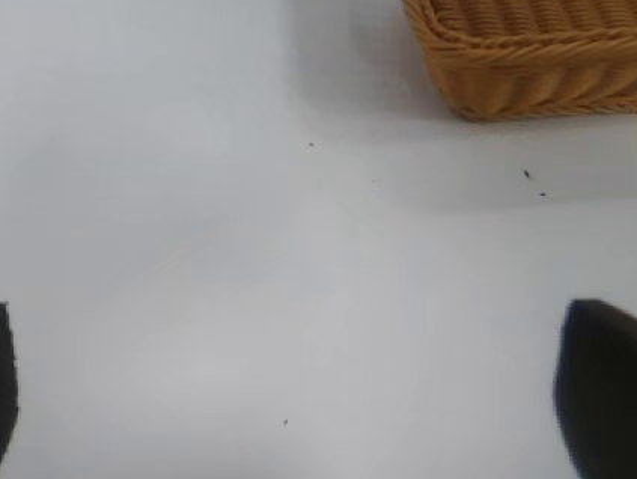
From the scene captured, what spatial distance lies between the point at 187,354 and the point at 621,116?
0.923ft

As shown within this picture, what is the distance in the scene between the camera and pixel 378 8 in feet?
1.705

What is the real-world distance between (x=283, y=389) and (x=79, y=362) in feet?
0.322

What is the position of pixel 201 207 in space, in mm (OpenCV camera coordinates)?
(-64, -18, 422)

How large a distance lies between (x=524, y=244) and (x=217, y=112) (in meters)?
0.194

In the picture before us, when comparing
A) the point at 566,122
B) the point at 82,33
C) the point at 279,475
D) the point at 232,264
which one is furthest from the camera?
the point at 82,33

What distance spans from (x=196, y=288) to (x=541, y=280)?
0.567 ft

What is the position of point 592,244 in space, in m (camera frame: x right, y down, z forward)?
(0.141, 0.002, 0.407)

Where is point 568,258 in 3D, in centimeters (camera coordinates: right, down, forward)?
(12.7, 0.9, 40.3)

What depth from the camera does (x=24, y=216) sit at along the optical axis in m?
0.419

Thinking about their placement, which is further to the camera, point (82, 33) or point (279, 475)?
point (82, 33)

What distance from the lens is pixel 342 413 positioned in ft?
1.167

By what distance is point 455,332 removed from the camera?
1.243ft

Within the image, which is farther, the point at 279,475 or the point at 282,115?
the point at 282,115

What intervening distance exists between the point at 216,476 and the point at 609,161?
0.269 metres

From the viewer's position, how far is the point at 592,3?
19.59 inches

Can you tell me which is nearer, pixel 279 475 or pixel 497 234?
pixel 279 475

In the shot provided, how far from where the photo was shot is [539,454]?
1.144 ft

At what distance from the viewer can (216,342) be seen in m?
0.375

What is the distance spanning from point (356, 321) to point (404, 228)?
2.43 inches

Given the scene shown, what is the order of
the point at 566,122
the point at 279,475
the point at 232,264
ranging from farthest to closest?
the point at 566,122
the point at 232,264
the point at 279,475

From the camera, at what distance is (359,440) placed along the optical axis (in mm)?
349

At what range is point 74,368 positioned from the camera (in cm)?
36.8
